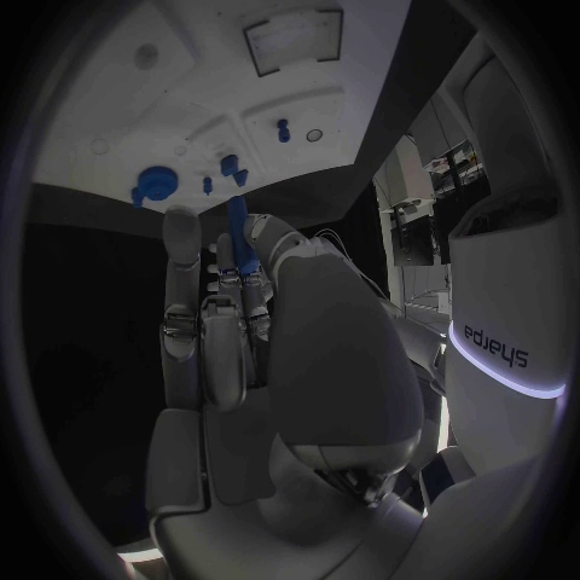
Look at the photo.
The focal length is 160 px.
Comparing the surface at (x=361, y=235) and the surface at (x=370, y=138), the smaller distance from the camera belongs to the surface at (x=370, y=138).
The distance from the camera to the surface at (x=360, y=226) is 1217 millimetres.
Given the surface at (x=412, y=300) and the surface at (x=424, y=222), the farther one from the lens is the surface at (x=412, y=300).
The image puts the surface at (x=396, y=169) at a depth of 1067 millimetres.
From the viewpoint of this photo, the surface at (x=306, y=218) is 560 millimetres away.
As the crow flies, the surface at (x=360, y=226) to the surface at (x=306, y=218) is 876 millimetres.
